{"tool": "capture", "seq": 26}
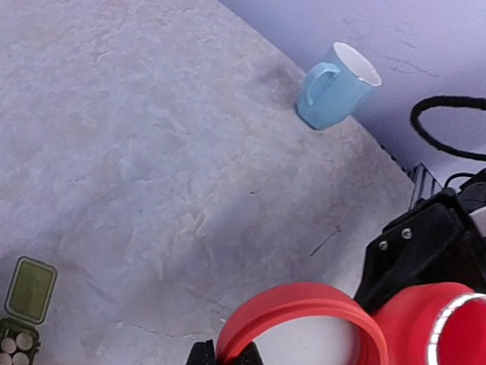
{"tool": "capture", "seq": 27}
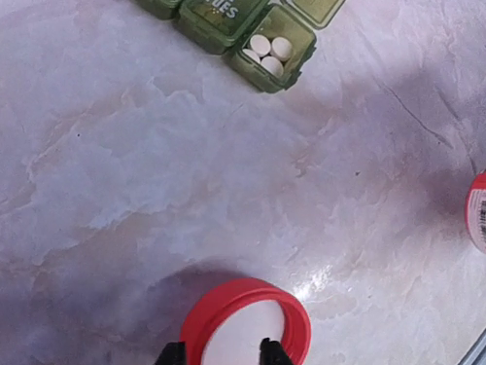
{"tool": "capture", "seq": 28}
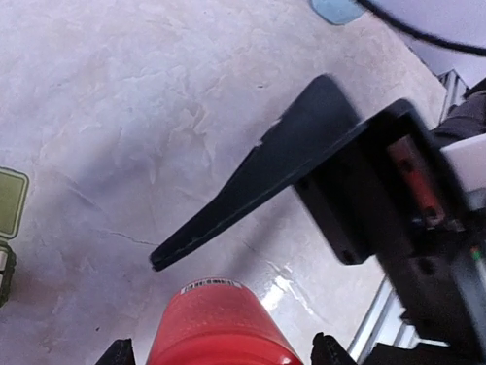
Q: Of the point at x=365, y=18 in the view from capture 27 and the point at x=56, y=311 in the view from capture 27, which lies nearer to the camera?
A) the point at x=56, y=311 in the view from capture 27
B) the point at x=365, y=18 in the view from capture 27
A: A
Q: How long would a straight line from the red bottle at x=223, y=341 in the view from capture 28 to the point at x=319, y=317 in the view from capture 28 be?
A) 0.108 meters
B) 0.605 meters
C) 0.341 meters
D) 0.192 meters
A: D
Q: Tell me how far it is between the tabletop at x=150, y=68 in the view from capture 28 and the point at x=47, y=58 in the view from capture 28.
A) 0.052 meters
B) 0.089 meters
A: B
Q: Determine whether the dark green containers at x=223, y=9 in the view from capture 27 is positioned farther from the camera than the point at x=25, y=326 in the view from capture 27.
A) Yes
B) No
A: A
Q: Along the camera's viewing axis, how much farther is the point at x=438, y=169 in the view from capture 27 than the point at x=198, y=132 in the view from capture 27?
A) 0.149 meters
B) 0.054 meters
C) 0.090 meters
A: B
